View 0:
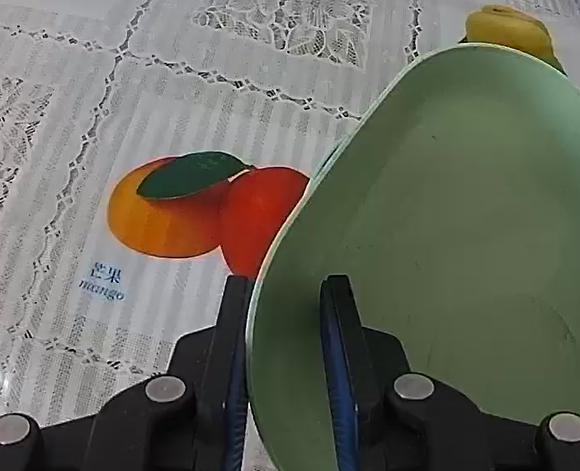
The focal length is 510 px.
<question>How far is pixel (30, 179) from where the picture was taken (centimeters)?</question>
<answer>Approximately 17.7 cm.</answer>
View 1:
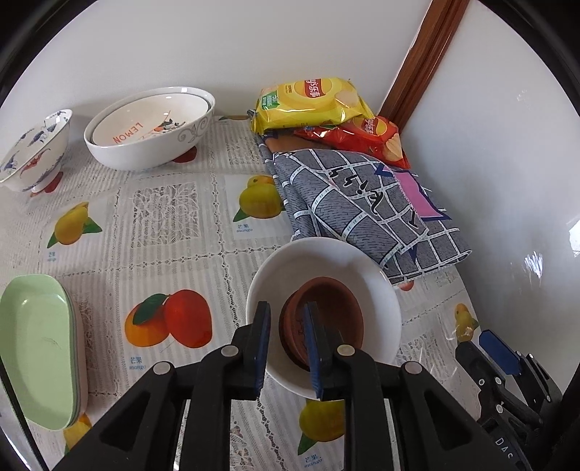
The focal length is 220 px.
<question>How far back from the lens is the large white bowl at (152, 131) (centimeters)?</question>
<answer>About 26.9 cm from the camera.</answer>
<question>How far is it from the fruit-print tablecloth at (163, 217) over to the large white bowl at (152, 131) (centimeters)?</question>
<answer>They're about 18.2 cm apart.</answer>
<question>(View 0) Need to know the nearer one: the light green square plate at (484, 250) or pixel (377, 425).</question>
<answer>Pretty sure it's pixel (377, 425).</answer>
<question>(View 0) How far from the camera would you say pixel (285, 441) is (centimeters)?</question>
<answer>About 10.7 cm from the camera.</answer>
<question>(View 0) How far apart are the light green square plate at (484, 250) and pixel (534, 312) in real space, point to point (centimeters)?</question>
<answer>Straight line: 2.8 cm.</answer>
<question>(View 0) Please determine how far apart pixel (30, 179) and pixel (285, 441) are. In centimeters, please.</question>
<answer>That's roughly 13.8 cm.</answer>
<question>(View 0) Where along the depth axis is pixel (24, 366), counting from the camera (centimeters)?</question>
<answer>I'd say 15.5 cm.</answer>
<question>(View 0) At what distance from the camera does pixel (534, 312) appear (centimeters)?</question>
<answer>Close to 14.7 cm.</answer>
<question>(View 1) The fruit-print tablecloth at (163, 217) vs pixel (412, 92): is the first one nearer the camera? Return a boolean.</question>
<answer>true</answer>
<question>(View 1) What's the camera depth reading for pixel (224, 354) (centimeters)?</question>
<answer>Around 7.5 cm.</answer>
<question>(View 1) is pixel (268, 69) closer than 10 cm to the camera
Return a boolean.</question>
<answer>false</answer>
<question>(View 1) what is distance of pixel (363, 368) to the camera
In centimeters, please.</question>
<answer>It's roughly 6.7 cm from the lens.</answer>
